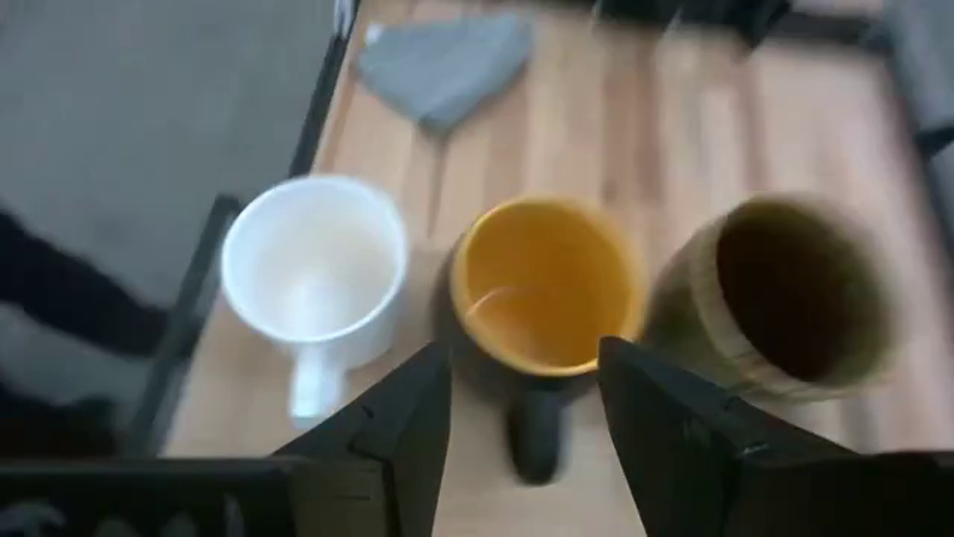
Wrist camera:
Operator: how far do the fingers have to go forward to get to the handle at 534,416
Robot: The handle at 534,416: 10.6 cm.
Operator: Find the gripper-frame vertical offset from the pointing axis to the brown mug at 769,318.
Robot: The up/down move of the end effector in its own frame that lines it up with the brown mug at 769,318 is 7.6 cm down.
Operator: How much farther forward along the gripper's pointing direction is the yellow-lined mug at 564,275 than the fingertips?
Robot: Approximately 16.6 cm.
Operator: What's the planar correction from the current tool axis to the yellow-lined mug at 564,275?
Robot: The in-plane displacement from the gripper axis to the yellow-lined mug at 564,275 amounts to 3.8 cm to the right and 4.5 cm down.
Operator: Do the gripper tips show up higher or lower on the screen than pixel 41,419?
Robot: The gripper tips are higher in the picture.
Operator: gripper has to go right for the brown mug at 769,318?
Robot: yes
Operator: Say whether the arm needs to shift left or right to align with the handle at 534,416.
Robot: The answer is right.
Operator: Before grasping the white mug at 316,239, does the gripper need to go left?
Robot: yes
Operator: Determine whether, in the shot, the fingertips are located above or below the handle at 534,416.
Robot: In the shot, the fingertips are above the handle at 534,416.
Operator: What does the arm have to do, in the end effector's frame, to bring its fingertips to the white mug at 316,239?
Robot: The hand-frame displacement from the fingertips to the white mug at 316,239 is 10.3 cm to the left, 2.4 cm down and 16.7 cm forward.
